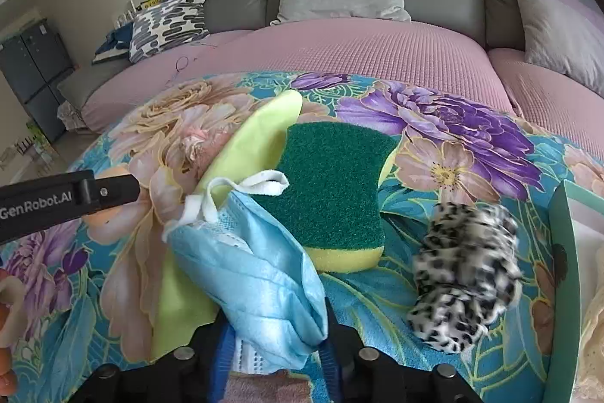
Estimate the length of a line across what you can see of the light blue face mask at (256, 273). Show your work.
Actual span ≈ 4.1 cm
Endpoints: (205, 291), (308, 256)
Span in pixels = √((308 - 205)² + (291 - 256)²) = 109 px
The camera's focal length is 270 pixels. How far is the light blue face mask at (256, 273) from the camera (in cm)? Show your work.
Distance = focal length · actual span / span in pixels = 270 · 4.1 / 109 = 10.2 cm
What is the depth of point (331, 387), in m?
0.07
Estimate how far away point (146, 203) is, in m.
0.22
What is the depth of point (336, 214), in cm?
12.5
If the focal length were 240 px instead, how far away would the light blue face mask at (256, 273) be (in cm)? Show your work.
Distance = focal length · actual span / span in pixels = 240 · 4.1 / 109 = 9.0 cm
